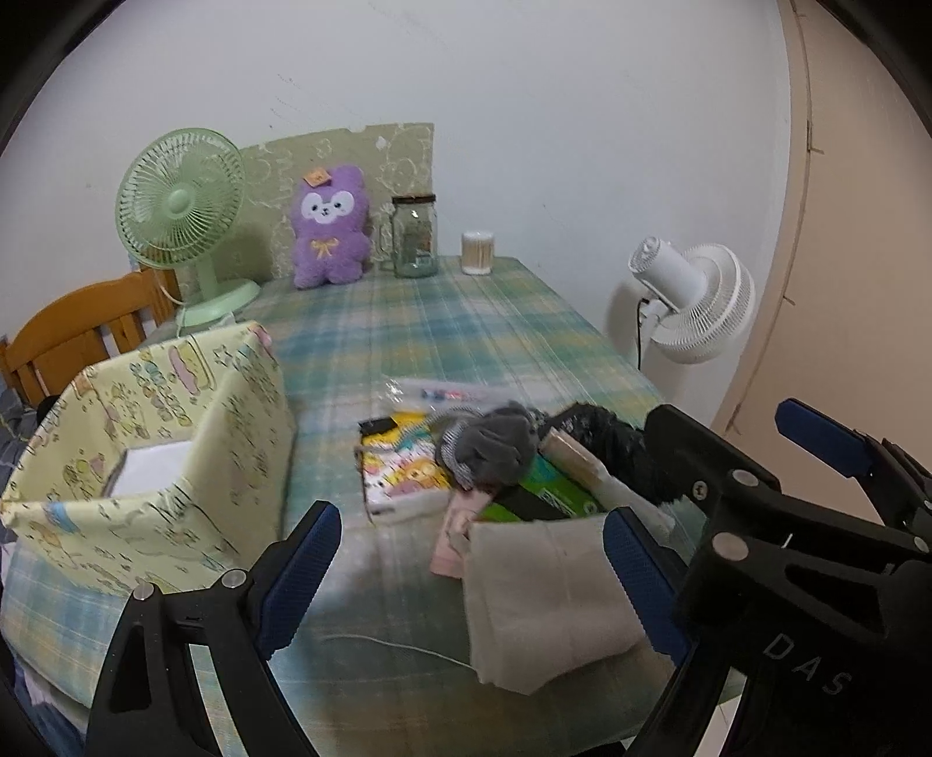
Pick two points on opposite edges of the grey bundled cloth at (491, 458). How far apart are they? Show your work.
True size ≈ 4.0 cm
Endpoints: (478, 416), (500, 486)
Apparent size = √((500 - 478)² + (486 - 416)²) = 73 px
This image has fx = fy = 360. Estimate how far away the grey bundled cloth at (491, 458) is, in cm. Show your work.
Depth = focal length · true size / apparent size = 360 · 4.0 / 73 = 19.7 cm
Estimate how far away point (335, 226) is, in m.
0.499
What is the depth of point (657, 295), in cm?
63.5
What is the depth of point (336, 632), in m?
0.148
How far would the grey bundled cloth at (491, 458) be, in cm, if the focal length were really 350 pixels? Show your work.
Depth = focal length · true size / apparent size = 350 · 4.0 / 73 = 19.2 cm
